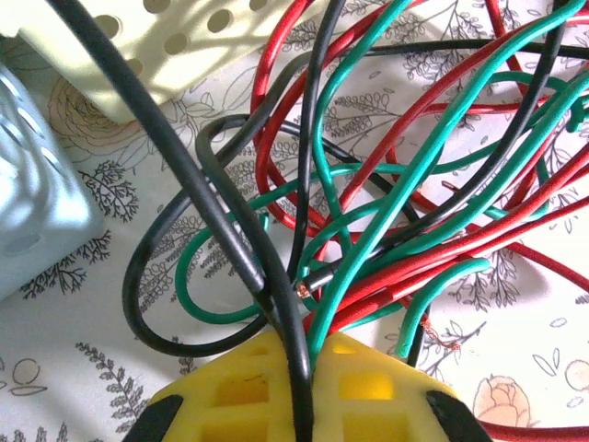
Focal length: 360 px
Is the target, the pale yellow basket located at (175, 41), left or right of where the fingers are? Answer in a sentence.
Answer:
Aligning the TCP with the pale yellow basket located at (175, 41) requires a shift to the left.
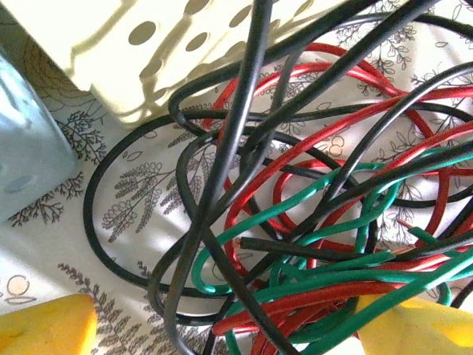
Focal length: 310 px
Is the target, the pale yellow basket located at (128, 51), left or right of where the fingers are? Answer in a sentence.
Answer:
Aligning the TCP with the pale yellow basket located at (128, 51) requires a shift to the left.
